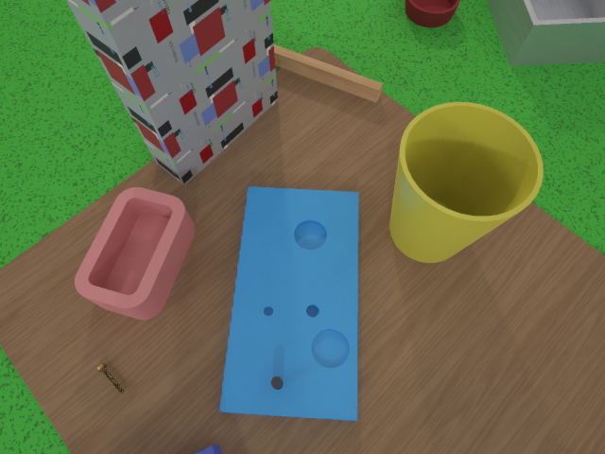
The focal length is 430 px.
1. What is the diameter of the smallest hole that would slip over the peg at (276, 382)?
About 7 mm
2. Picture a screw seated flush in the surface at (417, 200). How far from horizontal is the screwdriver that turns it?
About 6 degrees
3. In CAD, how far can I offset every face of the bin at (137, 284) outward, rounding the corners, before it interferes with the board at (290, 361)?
About 38 mm
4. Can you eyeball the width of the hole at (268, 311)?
About 7 mm
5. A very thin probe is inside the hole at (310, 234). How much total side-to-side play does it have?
About 25 mm
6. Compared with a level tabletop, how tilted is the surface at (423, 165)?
About 83 degrees
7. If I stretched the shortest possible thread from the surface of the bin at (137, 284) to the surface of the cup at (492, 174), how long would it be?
About 147 mm
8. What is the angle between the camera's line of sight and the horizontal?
About 65 degrees
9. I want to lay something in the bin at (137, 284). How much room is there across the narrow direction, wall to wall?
About 35 mm
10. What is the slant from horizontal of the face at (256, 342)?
About 0 degrees
